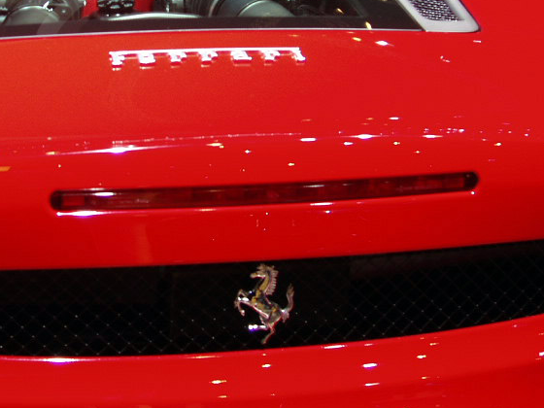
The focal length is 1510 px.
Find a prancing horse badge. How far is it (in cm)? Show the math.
Location: (264, 301)
Opposite edges: (262, 262), (268, 341)
Apparent span = √((268 − 262)² + (341 − 262)²) = 79 px
True span ≈ 6.9 cm
Distance = focal length × true span ÷ apparent span = 1510 × 6.9 ÷ 79 = 131.9 cm
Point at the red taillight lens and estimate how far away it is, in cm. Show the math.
Location: (255, 193)
Opposite edges: (52, 203), (476, 182)
Apparent span = √((476 − 52)² + (203 − 182)²) = 425 px
True span ≈ 36.2 cm
Distance = focal length × true span ÷ apparent span = 1510 × 36.2 ÷ 425 = 128.6 cm
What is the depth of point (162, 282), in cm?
132.4
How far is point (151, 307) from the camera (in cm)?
132.8
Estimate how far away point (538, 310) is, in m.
1.358
